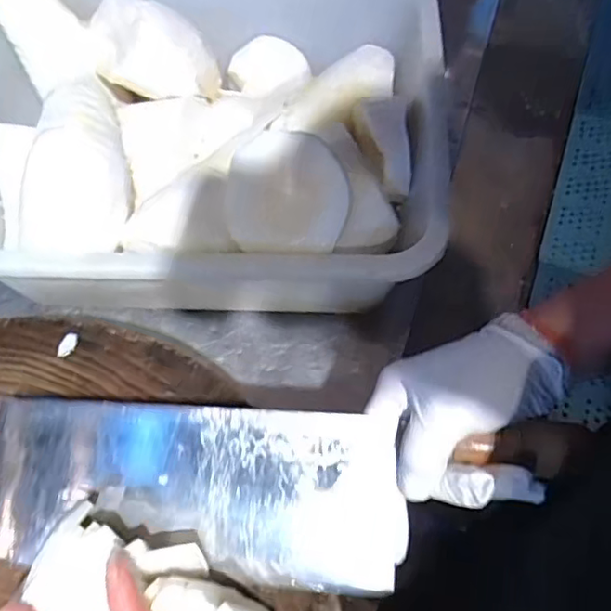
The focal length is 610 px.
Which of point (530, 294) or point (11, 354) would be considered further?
point (530, 294)

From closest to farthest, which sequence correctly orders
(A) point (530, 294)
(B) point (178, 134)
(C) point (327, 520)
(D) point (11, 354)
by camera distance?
(C) point (327, 520) < (D) point (11, 354) < (B) point (178, 134) < (A) point (530, 294)

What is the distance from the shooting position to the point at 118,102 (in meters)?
0.569

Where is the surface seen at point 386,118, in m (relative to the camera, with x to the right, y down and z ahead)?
(0.063, -0.143, 0.486)

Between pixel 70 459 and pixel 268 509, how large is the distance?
12.2 centimetres

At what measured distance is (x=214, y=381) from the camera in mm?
399

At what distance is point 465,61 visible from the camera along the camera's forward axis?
666mm

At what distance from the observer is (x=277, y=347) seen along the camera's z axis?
527 millimetres

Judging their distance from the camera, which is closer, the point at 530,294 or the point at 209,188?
the point at 209,188

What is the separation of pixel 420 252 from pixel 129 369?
0.693ft

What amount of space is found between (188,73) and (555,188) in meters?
1.129

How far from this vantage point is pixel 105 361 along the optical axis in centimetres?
40.6

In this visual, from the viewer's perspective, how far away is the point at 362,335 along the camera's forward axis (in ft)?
1.743

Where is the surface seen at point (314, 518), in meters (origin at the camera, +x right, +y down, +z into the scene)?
(0.005, 0.124, 0.343)

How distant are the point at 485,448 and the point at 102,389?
9.61 inches

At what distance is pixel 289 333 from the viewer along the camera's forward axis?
531mm

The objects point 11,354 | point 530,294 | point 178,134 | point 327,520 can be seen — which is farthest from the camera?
point 530,294

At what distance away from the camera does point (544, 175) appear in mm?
1445

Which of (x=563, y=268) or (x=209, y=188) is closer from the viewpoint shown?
(x=209, y=188)

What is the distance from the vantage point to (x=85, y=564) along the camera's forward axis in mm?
313

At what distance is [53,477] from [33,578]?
0.197ft

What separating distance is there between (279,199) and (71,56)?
0.264 meters

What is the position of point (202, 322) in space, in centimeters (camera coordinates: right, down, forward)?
(-9.2, 1.7, 54.0)
